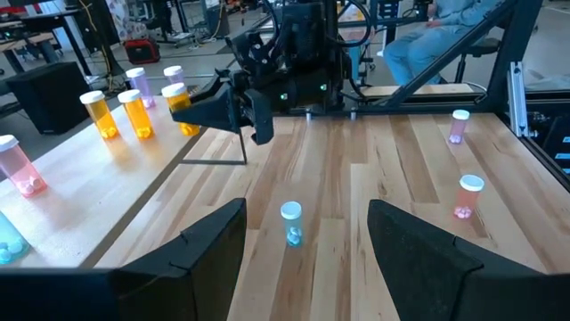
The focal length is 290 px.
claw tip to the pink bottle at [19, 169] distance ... 0.340 m
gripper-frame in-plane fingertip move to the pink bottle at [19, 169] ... 0.286 m to the left, 0.052 m down
